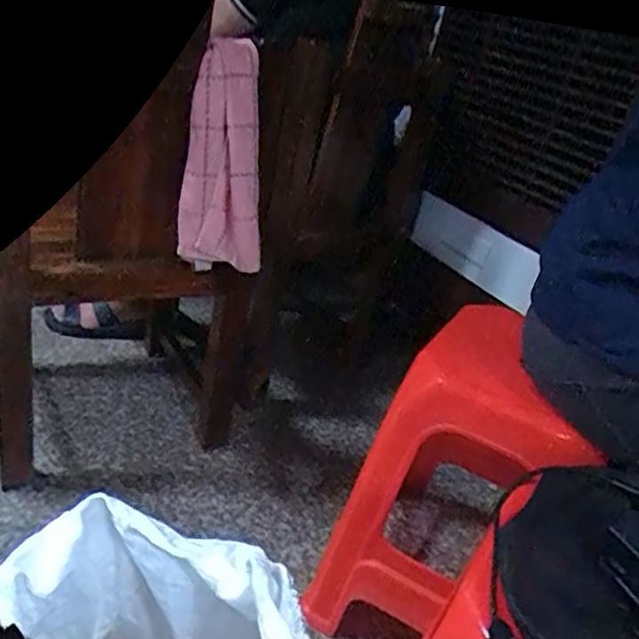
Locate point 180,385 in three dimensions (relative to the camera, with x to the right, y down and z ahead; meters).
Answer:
(-0.297, 0.141, 1.387)

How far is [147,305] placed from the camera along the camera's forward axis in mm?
1470

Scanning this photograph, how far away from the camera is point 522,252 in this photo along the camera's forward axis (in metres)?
1.242

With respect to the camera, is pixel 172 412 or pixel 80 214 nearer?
pixel 80 214

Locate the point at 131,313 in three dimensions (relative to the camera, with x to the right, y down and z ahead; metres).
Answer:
(-0.431, -0.013, 1.492)

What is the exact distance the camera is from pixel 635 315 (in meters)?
0.664

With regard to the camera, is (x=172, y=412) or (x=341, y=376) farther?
(x=341, y=376)

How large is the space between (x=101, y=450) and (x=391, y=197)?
86.3 cm

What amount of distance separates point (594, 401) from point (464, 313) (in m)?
0.276

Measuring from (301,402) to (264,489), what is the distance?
283 millimetres

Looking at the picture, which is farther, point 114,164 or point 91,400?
point 91,400

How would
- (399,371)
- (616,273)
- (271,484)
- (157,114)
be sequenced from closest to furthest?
1. (616,273)
2. (157,114)
3. (271,484)
4. (399,371)

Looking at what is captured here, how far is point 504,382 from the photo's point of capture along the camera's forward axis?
32.72 inches

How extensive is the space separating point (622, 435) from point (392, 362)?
29.02 inches

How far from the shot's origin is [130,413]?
51.65 inches

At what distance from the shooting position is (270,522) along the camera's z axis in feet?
3.759

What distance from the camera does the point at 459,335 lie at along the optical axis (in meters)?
0.908

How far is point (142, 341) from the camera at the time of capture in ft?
4.863

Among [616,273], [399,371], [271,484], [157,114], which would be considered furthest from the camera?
[399,371]

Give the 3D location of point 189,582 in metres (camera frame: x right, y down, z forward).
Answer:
(-0.127, 0.256, 0.635)

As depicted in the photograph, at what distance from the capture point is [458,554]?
1156mm

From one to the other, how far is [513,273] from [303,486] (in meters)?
0.581

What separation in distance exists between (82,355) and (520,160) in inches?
40.23
